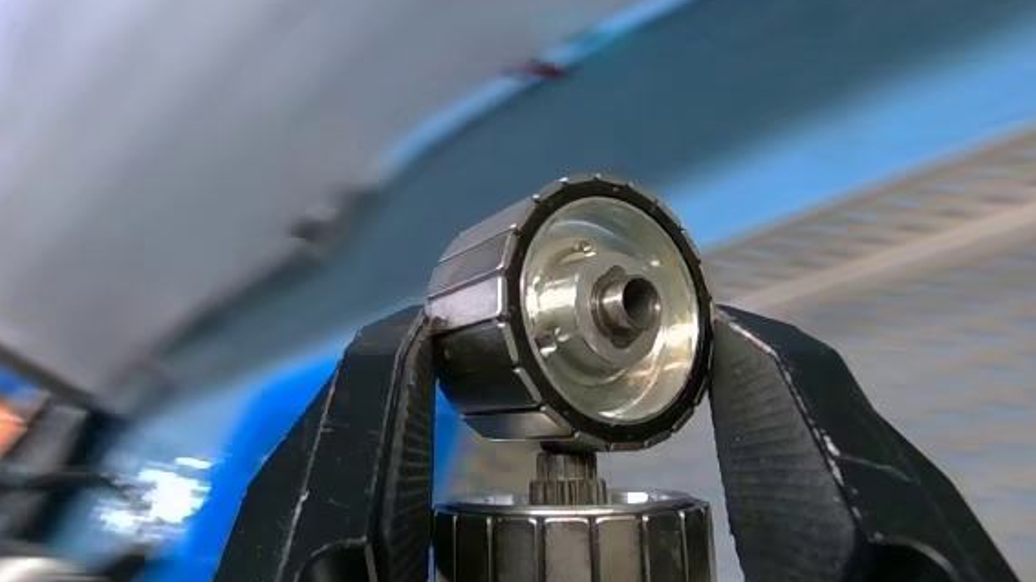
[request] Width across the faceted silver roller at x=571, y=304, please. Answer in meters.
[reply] 0.039 meters
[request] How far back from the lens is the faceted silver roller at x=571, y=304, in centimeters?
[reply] 9.5 centimeters
